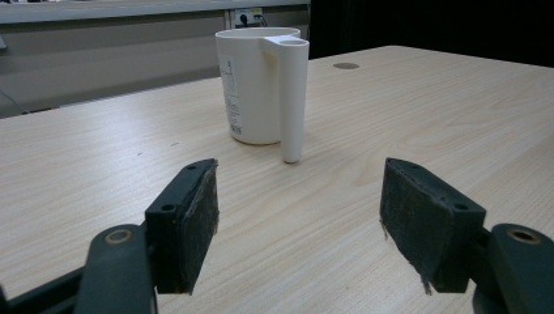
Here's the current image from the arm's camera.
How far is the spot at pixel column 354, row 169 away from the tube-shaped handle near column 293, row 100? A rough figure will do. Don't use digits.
seventy-seven millimetres
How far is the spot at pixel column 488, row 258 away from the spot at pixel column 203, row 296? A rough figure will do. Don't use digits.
one hundred twenty-two millimetres
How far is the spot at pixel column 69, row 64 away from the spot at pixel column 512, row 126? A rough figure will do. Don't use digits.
one thousand five hundred fifty-two millimetres
